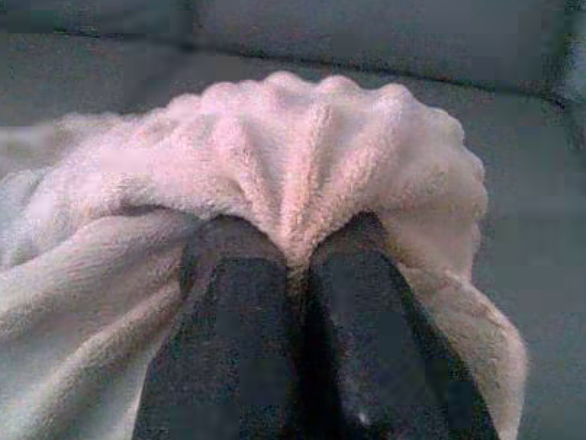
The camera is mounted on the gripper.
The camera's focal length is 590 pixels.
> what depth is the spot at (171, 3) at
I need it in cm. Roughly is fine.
89 cm
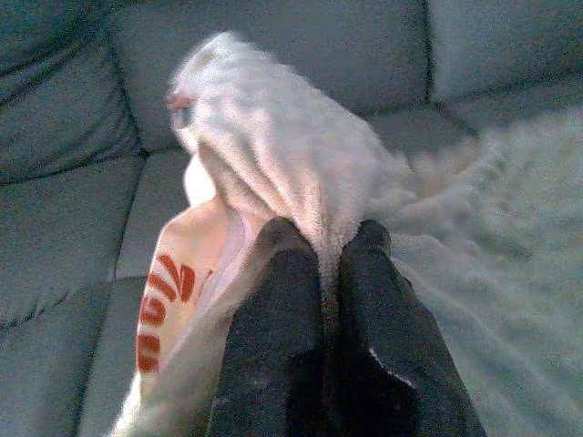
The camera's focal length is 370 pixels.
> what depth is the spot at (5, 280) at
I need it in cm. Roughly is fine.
46 cm
